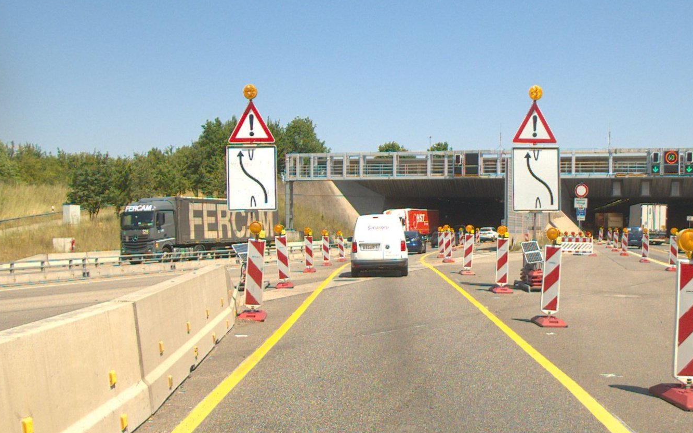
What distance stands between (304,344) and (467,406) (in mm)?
4270

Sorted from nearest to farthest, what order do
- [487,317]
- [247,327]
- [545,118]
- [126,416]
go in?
[126,416] < [247,327] < [487,317] < [545,118]

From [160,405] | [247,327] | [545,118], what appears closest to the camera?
[160,405]

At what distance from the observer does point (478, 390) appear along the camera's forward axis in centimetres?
809

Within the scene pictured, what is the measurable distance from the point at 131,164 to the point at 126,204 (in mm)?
8369

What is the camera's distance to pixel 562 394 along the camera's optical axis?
310 inches

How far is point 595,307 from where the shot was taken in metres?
16.5

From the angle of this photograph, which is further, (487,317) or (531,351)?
(487,317)

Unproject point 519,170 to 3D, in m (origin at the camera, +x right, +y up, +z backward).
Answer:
(4.43, 1.13, -21.28)

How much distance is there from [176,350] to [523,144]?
48.5 feet

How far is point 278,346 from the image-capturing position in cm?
1094

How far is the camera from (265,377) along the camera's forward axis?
8.82 metres

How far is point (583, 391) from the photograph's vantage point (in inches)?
317

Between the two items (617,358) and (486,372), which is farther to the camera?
(617,358)

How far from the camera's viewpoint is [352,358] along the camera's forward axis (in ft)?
32.8

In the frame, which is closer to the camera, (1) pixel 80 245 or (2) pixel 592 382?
(2) pixel 592 382

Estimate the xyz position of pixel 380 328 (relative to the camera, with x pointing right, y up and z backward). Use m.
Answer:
(0.52, -1.67, -13.03)

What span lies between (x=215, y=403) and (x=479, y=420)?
2356 millimetres

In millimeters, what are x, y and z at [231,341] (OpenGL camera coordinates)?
(-1546, -1611, -11484)

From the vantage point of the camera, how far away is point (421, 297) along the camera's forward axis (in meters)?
18.7

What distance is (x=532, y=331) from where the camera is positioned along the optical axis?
42.6ft

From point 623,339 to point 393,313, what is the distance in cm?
465

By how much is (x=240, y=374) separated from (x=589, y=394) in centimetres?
360
